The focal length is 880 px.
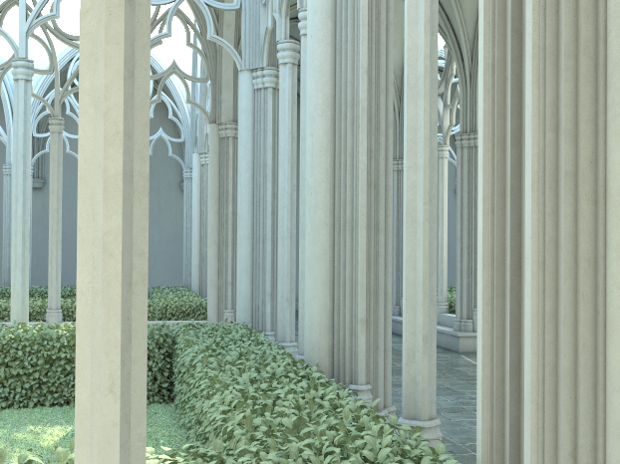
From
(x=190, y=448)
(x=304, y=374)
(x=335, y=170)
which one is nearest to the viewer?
(x=304, y=374)

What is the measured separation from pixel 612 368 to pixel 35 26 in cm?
948

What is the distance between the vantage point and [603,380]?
2.73m

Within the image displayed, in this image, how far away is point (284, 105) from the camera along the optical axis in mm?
9593

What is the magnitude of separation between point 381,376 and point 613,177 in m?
4.08

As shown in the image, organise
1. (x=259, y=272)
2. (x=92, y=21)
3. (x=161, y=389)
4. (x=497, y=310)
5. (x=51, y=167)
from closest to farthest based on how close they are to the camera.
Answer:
(x=92, y=21), (x=497, y=310), (x=161, y=389), (x=259, y=272), (x=51, y=167)

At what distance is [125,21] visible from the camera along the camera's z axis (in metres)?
2.55

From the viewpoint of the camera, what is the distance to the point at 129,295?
101 inches

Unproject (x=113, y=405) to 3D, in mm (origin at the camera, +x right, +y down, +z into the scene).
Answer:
(-556, 492, 2508)

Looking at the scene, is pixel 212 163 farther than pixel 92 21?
Yes

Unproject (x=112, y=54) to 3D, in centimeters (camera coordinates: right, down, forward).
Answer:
(-56, -50, 253)

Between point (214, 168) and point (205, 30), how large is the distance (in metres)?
2.47

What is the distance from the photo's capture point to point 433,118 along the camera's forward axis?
5.07m

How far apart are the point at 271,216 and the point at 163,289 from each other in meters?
11.8

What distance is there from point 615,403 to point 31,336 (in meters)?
7.97

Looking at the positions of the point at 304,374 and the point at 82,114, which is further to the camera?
the point at 304,374

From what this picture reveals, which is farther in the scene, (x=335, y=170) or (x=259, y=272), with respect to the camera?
(x=259, y=272)

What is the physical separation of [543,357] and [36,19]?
366 inches

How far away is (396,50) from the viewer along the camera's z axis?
20537 mm

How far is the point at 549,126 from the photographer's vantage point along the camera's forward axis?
283 centimetres

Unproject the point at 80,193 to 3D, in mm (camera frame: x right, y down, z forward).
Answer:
(-663, -111, 2576)

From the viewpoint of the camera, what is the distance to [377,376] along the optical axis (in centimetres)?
656

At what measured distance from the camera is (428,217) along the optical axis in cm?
499
